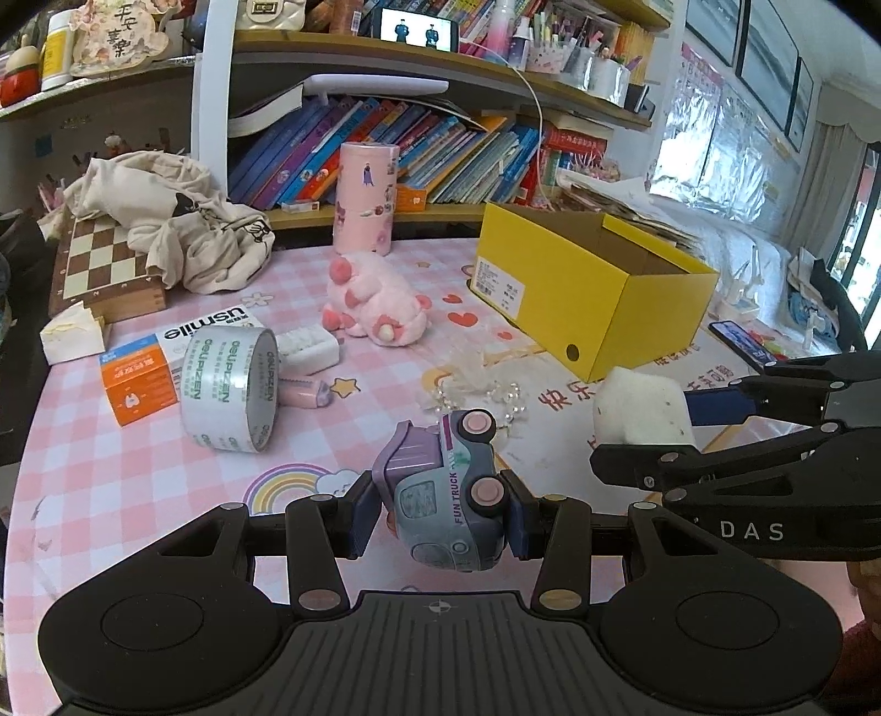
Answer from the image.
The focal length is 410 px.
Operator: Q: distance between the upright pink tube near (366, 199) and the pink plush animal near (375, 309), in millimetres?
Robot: It comes to 238 mm.
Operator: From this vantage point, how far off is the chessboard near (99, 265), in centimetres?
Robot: 32.7 cm.
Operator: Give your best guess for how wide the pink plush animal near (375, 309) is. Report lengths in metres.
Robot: About 0.098 m, judging by the image.
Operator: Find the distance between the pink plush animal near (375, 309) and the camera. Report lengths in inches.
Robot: Somewhere near 14.1 in.
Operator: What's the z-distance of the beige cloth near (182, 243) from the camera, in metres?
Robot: Its depth is about 0.381 m.
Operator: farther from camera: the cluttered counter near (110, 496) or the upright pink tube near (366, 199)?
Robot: The upright pink tube, I'd say.
